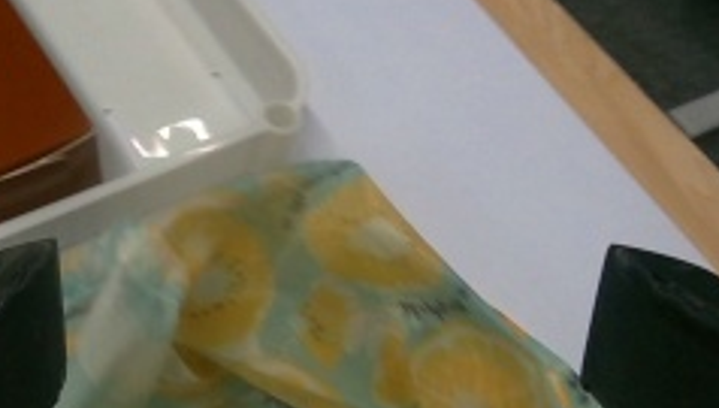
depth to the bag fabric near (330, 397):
21.2 centimeters
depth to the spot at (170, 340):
16.1 centimeters
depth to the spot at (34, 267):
8.0 centimeters
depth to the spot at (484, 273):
30.3 centimeters
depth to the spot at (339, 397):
21.3 centimeters
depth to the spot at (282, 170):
20.1 centimeters
